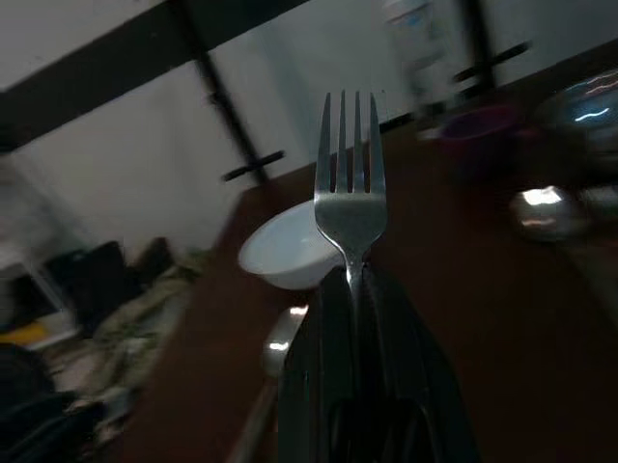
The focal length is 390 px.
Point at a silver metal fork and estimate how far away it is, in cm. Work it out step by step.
Pixel: (351, 217)
Opposite edges: (315, 206), (385, 201)
Span in the image = sqrt((385 - 315)^2 + (206 - 201)^2) = 70 px
Actual span ≈ 2.3 cm
Depth = focal length * actual span / span in the image = 390 * 2.3 / 70 = 12.8 cm
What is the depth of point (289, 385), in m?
0.073
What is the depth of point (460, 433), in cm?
6.5
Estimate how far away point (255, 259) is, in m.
0.474
